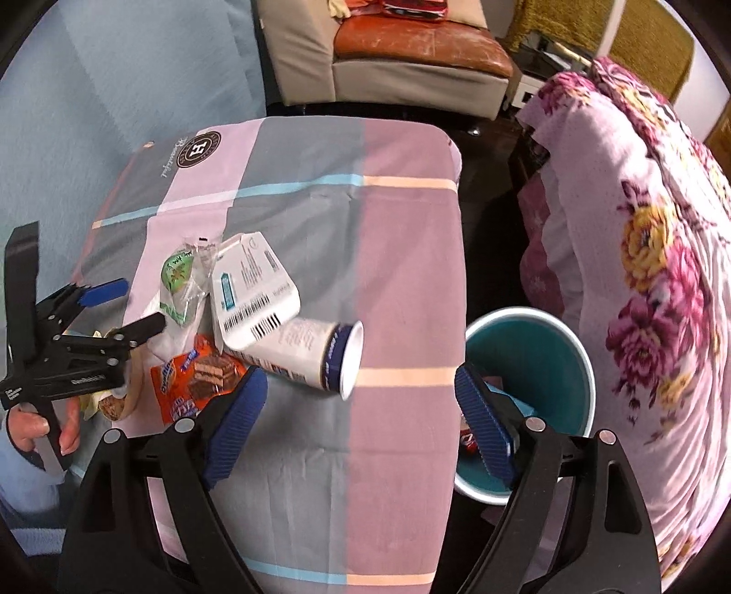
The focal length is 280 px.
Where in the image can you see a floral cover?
(640,274)

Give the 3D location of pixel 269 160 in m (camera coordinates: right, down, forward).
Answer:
(-0.116, -0.172, 0.317)

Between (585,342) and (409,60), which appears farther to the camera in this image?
(409,60)

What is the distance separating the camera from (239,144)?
0.336m

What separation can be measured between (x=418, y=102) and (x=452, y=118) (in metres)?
0.215

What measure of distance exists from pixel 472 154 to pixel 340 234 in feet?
3.331

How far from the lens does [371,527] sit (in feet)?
0.591

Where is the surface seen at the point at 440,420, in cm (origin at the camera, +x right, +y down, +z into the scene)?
(6.6, 10.4, 21.2)

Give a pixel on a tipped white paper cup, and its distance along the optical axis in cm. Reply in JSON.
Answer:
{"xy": [315, 357], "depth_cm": 18.3}

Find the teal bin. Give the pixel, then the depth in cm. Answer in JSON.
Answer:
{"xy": [530, 366], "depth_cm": 36.7}

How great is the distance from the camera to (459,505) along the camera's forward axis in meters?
0.472

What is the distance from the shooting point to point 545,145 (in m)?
0.436

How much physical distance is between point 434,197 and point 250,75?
0.896 metres

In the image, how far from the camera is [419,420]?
0.213 m

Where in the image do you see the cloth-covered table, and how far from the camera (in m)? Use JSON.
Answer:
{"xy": [402, 256], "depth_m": 0.262}

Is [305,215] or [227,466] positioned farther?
[305,215]

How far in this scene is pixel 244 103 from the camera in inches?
27.80

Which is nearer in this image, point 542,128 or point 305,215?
point 305,215

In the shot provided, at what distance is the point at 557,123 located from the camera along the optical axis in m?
0.378

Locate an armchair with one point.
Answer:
(411, 50)

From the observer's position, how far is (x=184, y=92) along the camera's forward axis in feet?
1.498

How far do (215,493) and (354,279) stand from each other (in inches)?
9.79
